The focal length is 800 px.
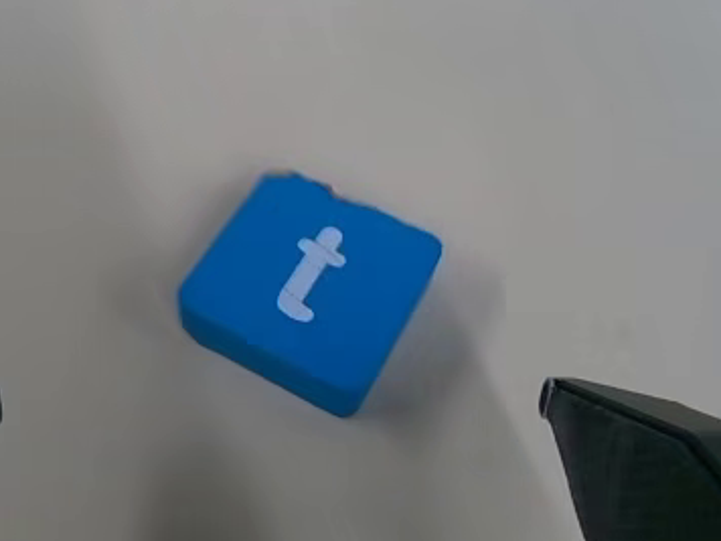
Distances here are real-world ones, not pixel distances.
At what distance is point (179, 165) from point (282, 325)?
0.047 m

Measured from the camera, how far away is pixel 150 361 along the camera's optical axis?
12.8 cm

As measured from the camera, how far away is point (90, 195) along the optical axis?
0.473 feet

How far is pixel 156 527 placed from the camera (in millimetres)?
112

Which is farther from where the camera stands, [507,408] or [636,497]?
[507,408]

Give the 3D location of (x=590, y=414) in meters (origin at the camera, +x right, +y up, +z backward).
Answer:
(0.026, -0.017, -0.096)

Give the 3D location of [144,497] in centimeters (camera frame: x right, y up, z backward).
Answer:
(-3.2, -3.4, -11.5)

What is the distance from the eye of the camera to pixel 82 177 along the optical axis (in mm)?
146

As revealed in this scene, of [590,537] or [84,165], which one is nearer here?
[590,537]

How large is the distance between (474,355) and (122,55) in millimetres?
94

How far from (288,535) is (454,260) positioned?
5.7 centimetres

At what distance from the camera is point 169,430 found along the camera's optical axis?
12.2cm

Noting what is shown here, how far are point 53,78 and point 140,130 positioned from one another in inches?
0.92

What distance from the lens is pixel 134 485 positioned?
0.380 feet

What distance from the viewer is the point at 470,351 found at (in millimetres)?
135

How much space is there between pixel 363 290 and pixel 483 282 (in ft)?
0.089

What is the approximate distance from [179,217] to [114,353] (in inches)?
1.15

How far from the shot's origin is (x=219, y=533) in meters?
0.113

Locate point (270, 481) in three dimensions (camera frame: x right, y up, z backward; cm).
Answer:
(-1.4, -3.2, -11.9)

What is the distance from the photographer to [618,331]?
5.46 inches
